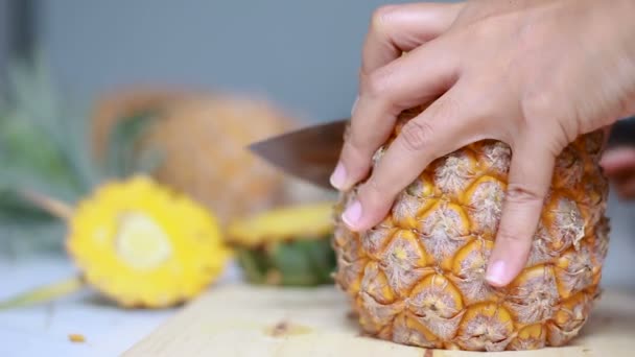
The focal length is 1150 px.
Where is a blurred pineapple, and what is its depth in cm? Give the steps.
Position in the image: (207, 147)
Opposite edges: (100, 99), (322, 197)
Span in pixels = sqrt((322 - 100)^2 + (197 - 99)^2) = 243 px
Physical span ≈ 14.0 cm
Depth = focal length * physical span / span in pixels = 1150 * 14.0 / 243 = 66.3 cm
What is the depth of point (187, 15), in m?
0.831
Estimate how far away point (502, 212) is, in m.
0.368
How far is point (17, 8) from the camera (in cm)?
81.7
